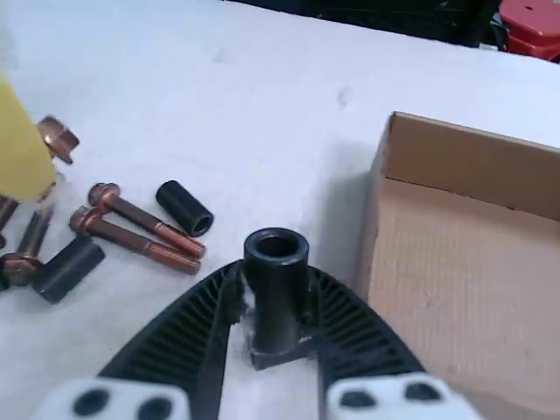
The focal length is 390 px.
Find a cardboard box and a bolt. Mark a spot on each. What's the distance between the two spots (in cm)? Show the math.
Cardboard box: pixel (459, 270), depth ≈ 22.9 cm
Bolt: pixel (86, 220), depth ≈ 21.8 cm
Difference in the image plane ≈ 21.2 cm
Depth difference = 22.9 − 21.8 = 1.1 cm
Straight-line distance = √(difference in the image plane² + depth difference²) = √(21.2² + 1.1²) = 21.2 cm
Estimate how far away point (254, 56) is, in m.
0.354
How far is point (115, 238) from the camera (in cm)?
21.7
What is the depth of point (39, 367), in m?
0.180
